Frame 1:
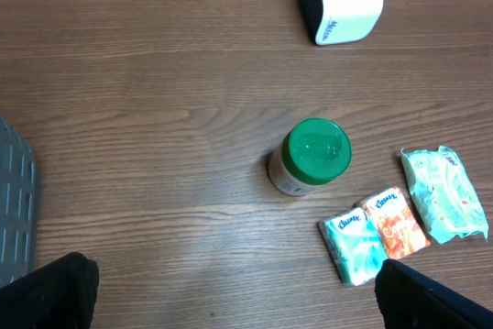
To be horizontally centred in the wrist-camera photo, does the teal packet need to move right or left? Left
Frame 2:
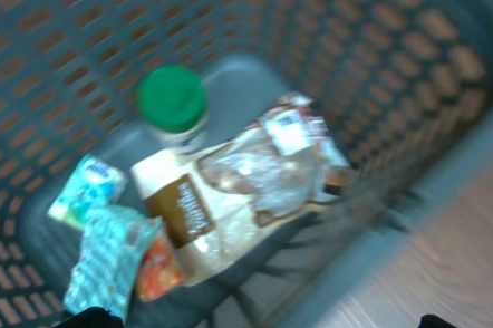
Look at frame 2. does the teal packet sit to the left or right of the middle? Left
